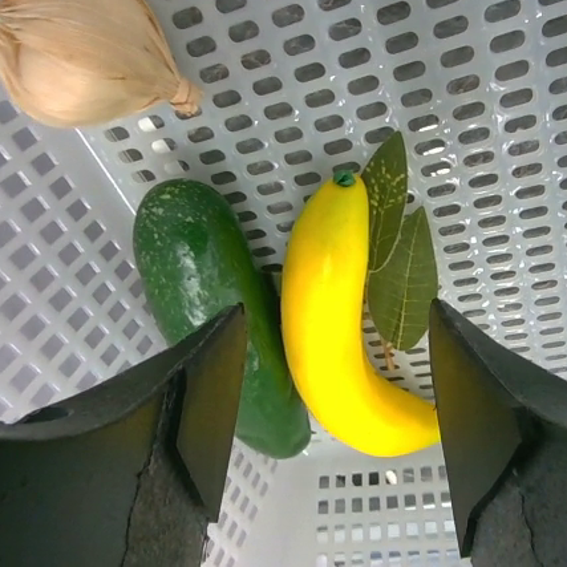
**In the direction the fingers point, how far is the white basket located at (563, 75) ahead of the jaws, in centimeters? Round it. Leave out the unit.**
7

**What direction, left or right, puts the gripper in line with the white basket?**
right

